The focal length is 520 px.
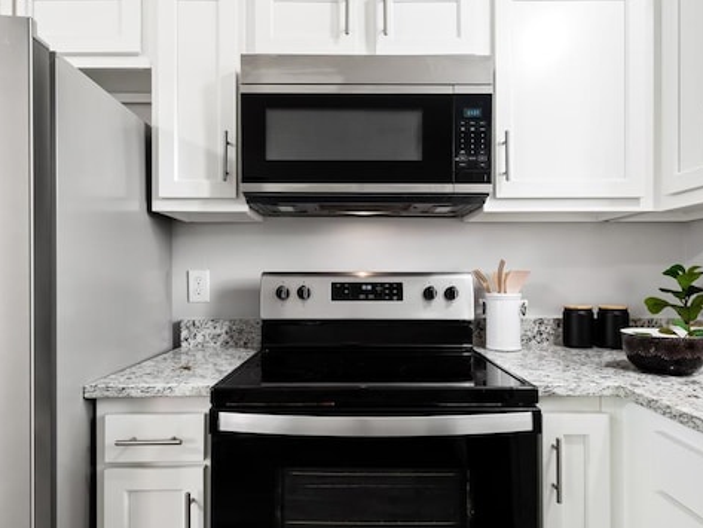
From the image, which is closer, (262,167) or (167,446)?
(167,446)

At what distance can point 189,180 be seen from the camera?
5.39ft

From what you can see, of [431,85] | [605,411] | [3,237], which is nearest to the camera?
[3,237]

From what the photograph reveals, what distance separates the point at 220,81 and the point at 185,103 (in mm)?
132

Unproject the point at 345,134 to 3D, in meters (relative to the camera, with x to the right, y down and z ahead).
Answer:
(-0.02, -0.40, 1.58)

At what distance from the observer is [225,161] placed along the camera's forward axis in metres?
1.63

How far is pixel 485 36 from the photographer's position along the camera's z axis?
1617 mm

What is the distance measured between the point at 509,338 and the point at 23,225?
4.75ft

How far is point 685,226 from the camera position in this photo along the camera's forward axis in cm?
193

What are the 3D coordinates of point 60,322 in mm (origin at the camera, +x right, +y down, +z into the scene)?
(-650, 129, 1169)

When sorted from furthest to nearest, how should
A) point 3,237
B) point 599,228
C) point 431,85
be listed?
point 599,228 > point 431,85 > point 3,237

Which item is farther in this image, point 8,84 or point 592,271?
point 592,271

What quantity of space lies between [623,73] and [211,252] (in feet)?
5.06

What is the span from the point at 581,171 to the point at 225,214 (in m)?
1.17

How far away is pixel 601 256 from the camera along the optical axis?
195 centimetres

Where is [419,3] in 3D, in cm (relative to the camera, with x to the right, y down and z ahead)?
(22, -82, 162)

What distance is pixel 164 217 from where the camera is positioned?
6.14 feet

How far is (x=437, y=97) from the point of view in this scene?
1.56 m

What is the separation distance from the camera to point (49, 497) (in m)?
1.15

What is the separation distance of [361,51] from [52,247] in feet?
3.45

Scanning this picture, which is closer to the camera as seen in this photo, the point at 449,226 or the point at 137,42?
the point at 137,42

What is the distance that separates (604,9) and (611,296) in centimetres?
101

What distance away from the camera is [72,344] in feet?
4.00
